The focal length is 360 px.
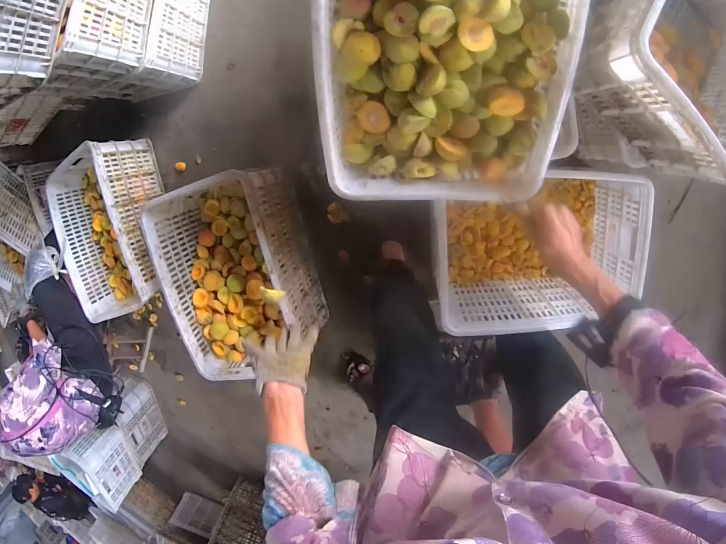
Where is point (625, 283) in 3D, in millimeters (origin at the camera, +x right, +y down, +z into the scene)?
(648, 40, 704)

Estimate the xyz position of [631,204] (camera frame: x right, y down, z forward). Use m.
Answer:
(0.626, -0.153, 0.645)

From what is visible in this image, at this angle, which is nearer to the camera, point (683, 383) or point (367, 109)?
point (683, 383)

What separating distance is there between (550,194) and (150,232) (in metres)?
1.040

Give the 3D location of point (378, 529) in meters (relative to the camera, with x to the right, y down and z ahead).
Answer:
(0.007, 0.326, 0.359)

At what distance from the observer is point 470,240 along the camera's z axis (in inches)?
35.65

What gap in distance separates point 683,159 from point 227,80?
1.171m

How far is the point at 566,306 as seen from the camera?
769 millimetres

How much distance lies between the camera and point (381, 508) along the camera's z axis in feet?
1.227

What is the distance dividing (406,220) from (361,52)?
622mm

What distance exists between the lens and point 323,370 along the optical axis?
1.185m

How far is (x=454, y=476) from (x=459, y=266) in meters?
0.641

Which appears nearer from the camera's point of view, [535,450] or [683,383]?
[683,383]

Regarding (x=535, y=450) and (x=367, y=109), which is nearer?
(x=535, y=450)

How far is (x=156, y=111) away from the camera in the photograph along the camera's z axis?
36.74 inches

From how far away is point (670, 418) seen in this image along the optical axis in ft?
0.727

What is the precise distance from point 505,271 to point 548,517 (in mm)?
790

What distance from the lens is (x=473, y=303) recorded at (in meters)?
0.842

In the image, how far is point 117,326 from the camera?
1223mm

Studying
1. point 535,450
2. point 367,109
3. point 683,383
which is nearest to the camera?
point 683,383

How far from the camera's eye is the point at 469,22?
35.2cm

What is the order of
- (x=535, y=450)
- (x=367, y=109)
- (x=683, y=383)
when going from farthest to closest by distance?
(x=367, y=109), (x=535, y=450), (x=683, y=383)

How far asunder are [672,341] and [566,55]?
394 mm
